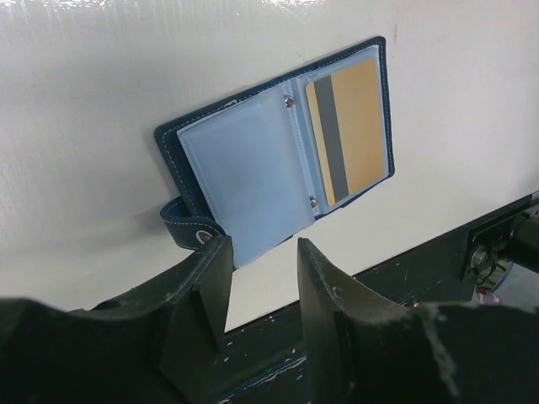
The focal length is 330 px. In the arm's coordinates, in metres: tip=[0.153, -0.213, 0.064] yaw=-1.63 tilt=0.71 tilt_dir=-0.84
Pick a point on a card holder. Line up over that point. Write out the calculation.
Card holder: pixel (263, 162)
Going straight down, the gripper lands at: (223, 206)
Offset right in the picture ≈ 0.026 m
Offset up in the picture ≈ 0.022 m
Picture right, in the arm's axes = (cos(yaw), sin(yaw)) = (cos(-1.63), sin(-1.63)) = (-0.059, -0.998)
Picture up, in the arm's axes = (-sin(yaw), cos(yaw)) = (0.998, -0.059)
Move = offset right × picture right + offset up × picture up = 0.026 × (-0.059, -0.998) + 0.022 × (0.998, -0.059) = (0.020, -0.027) m
Target = tip + move = (0.153, -0.213) + (0.020, -0.027) = (0.173, -0.240) m
Length of the move = √(0.020² + (-0.027)²) = 0.034 m
Lined up already (within 0.02 m)? 0.034 ≥ 0.02, so no
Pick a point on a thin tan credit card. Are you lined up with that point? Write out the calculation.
Thin tan credit card: pixel (343, 98)
Going straight down, the gripper lands at: (223, 206)
Offset right in the picture ≈ 0.083 m
Offset up in the picture ≈ 0.054 m
Picture right, in the arm's axes = (cos(yaw), sin(yaw)) = (cos(-1.63), sin(-1.63)) = (-0.059, -0.998)
Picture up, in the arm's axes = (-sin(yaw), cos(yaw)) = (0.998, -0.059)
Move = offset right × picture right + offset up × picture up = 0.083 × (-0.059, -0.998) + 0.054 × (0.998, -0.059) = (0.049, -0.086) m
Target = tip + move = (0.153, -0.213) + (0.049, -0.086) = (0.202, -0.299) m
Length of the move = √(0.049² + (-0.086)²) = 0.099 m
Lined up (within 0.02 m)? 0.099 ≥ 0.02, so no
